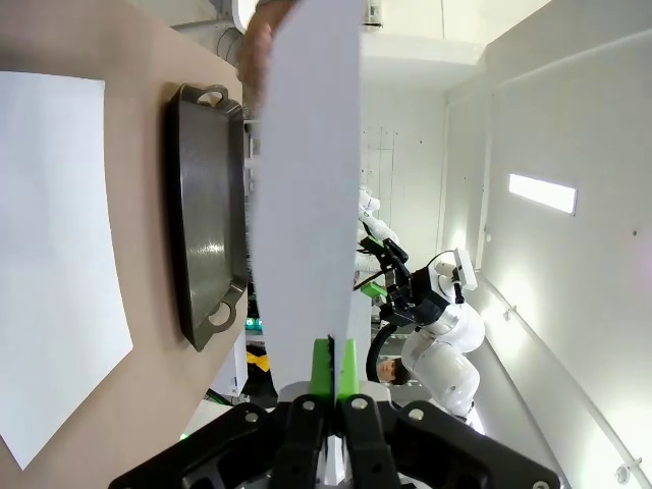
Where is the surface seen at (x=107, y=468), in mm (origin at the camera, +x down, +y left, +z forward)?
(240, 236, 298)

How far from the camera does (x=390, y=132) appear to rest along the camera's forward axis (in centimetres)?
475.1

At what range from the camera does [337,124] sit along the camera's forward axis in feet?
0.40

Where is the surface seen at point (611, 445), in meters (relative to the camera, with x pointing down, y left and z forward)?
(1.134, -1.640, 1.402)

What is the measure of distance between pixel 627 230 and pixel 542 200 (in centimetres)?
100.9

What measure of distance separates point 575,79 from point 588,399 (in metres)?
2.11

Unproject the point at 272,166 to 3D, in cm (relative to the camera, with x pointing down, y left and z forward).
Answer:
(-3.3, 2.1, 14.8)

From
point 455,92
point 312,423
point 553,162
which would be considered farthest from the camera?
point 455,92

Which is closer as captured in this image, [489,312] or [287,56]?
[287,56]

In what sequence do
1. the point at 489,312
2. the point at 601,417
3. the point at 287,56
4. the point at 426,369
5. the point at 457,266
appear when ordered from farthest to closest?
1. the point at 489,312
2. the point at 601,417
3. the point at 426,369
4. the point at 457,266
5. the point at 287,56

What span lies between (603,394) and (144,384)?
2326 millimetres

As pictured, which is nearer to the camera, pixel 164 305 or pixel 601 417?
pixel 164 305

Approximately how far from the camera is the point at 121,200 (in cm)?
35.6

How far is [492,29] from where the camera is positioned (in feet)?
11.65

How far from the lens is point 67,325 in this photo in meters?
0.27

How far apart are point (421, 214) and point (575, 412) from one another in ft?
11.56

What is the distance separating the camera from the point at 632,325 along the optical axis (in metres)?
1.45

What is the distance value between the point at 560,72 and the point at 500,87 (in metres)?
1.07

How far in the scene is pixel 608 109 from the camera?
63.89 inches

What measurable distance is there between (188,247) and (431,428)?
0.51 meters

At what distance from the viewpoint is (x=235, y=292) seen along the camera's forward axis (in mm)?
734

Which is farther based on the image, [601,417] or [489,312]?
[489,312]

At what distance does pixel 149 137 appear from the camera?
401 mm
